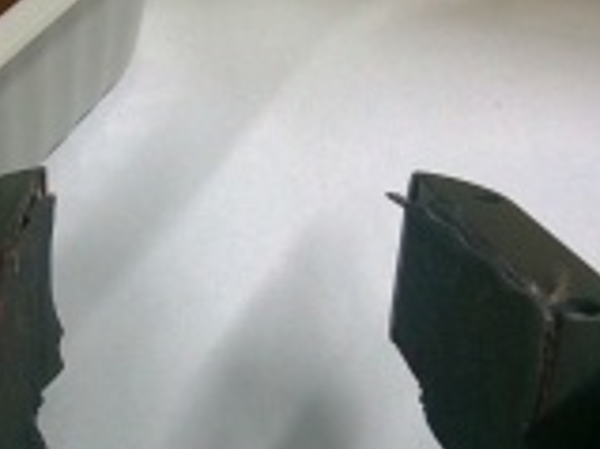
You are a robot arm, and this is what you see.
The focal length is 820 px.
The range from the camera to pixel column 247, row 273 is 0.13 meters.
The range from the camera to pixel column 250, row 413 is 0.12 meters.
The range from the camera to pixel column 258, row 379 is 0.12 meters.
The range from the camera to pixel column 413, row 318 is 0.08 meters.
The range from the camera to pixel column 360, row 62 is 0.16 meters.
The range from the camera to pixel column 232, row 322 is 0.12 meters.
